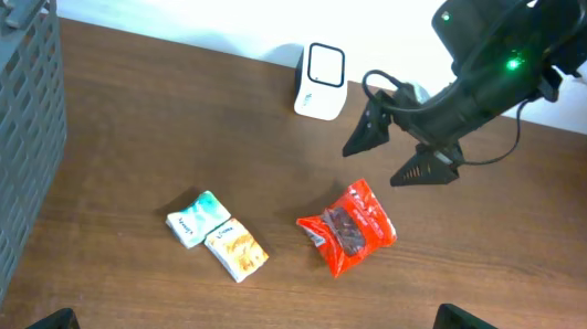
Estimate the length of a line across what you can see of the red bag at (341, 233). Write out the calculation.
Physical size ≈ 11.2 cm
Edge pixels: (318, 249), (381, 208)
Size in pixels = √((381 − 318)² + (249 − 208)²) = 75 px
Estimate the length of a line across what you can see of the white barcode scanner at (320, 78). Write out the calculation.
Physical size ≈ 13.6 cm
Edge pixels: (319, 118), (322, 44)
Size in pixels = √((322 − 319)² + (118 − 44)²) = 74 px
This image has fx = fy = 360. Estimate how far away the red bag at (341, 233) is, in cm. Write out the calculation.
Depth = focal length × physical size / size in pixels = 360 × 11.2 / 75 = 53.8 cm
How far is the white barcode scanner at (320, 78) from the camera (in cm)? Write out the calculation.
Depth = focal length × physical size / size in pixels = 360 × 13.6 / 74 = 66.2 cm
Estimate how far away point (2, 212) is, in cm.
33.4
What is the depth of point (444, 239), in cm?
62.5
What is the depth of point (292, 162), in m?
0.624
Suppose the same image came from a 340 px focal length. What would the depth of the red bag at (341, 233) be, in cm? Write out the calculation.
Depth = focal length × physical size / size in pixels = 340 × 11.2 / 75 = 50.8 cm
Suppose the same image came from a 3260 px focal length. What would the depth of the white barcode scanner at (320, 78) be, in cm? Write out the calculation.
Depth = focal length × physical size / size in pixels = 3260 × 13.6 / 74 = 599.1 cm
